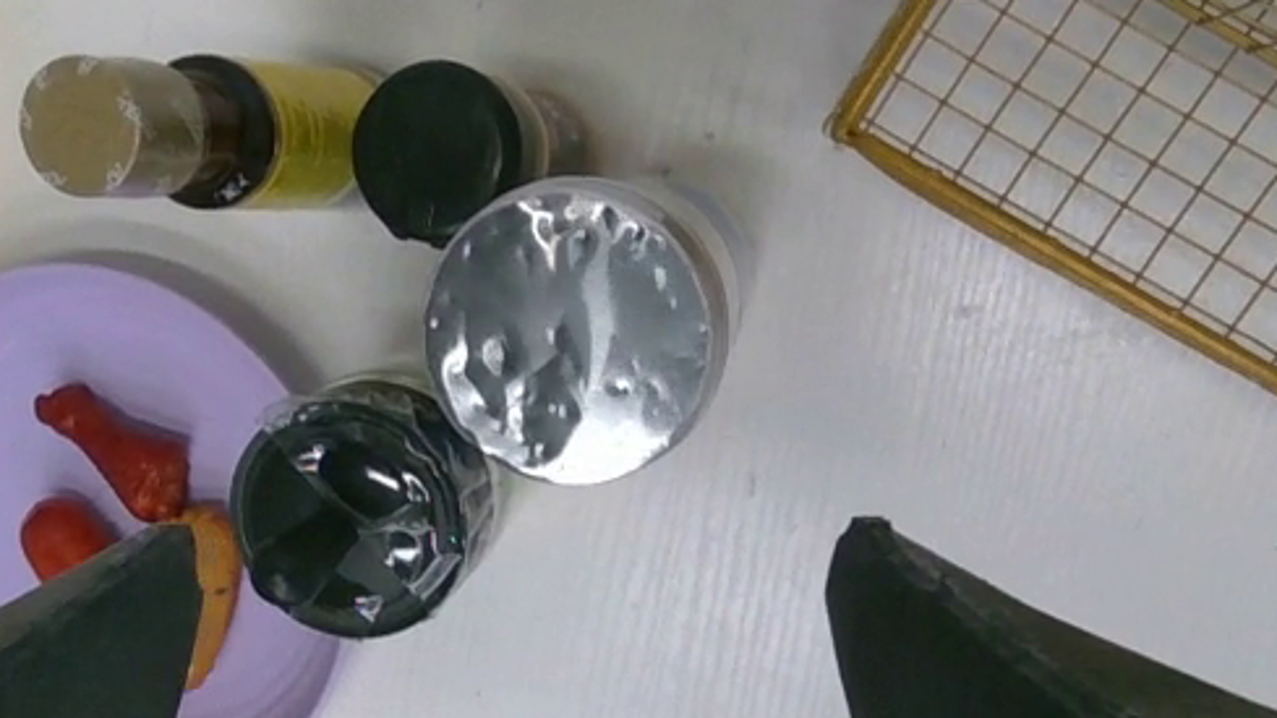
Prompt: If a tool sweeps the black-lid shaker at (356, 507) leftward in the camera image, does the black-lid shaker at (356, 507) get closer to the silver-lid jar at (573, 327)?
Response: no

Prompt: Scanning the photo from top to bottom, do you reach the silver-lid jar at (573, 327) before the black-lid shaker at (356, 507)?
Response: yes

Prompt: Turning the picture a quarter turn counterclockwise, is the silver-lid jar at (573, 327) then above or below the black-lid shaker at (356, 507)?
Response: above

